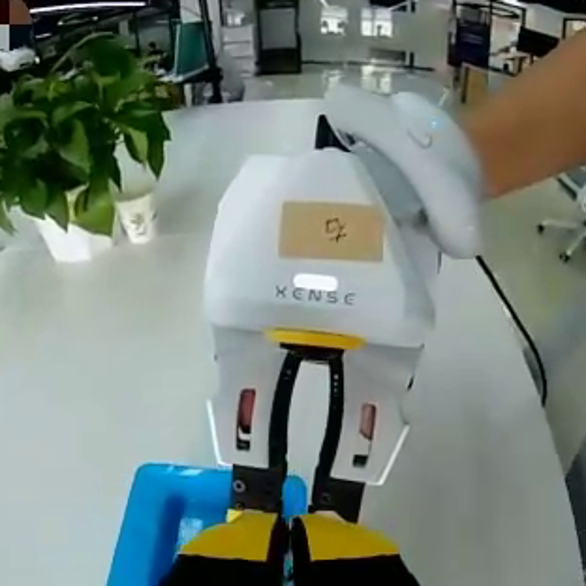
Looking at a transparency of this image from the side where it reads correctly, is the potted plant to the left or right? Answer in JSON.
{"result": "left"}
Which side should I shove the white pot at <72, 245> from, left or right, so it slides out of the frame across the more distant side edge? Answer in JSON.
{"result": "left"}
